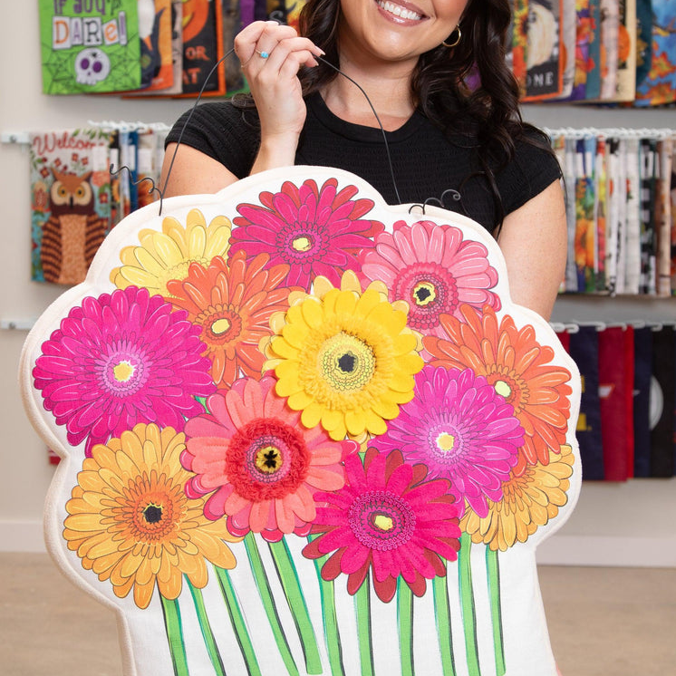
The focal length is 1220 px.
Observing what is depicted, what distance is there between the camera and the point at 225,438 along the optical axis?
1187mm

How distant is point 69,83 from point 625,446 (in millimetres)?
2005

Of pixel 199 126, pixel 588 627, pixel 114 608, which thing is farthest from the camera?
pixel 588 627

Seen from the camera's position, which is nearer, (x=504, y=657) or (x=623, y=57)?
(x=504, y=657)

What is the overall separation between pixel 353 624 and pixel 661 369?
272cm

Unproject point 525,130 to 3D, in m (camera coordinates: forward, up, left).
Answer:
(1.48, 0.25, -0.23)

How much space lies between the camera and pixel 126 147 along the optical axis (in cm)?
355

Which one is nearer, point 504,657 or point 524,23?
point 504,657

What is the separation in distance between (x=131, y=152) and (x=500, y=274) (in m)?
2.46

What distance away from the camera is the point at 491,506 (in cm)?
123

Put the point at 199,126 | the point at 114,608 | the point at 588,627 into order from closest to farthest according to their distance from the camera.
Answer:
the point at 114,608, the point at 199,126, the point at 588,627

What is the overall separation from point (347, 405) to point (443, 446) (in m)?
0.11

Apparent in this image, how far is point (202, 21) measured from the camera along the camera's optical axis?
3556 millimetres

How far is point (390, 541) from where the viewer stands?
47.7 inches

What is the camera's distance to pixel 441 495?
122cm

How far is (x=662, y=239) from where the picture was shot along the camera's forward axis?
350cm

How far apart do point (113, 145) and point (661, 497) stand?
2071 millimetres

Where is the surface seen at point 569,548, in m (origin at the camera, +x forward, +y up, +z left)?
(3.96, -0.69, -0.75)

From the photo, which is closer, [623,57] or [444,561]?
[444,561]

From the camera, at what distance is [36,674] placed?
9.77 feet

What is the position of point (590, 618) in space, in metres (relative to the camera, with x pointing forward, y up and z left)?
(3.42, -0.79, -0.71)

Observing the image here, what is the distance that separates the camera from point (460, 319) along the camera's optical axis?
4.06 ft

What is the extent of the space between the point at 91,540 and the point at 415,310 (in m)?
0.39
